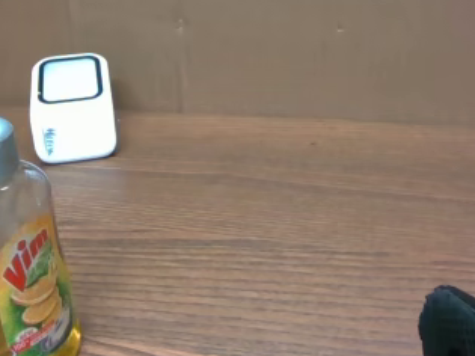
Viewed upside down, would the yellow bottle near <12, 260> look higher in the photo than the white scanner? yes
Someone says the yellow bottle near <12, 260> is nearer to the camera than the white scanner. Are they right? yes
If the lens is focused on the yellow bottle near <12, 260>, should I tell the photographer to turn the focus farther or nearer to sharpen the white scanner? farther
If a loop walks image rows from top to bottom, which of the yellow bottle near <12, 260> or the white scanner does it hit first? the white scanner
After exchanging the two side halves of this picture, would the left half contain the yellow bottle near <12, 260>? no
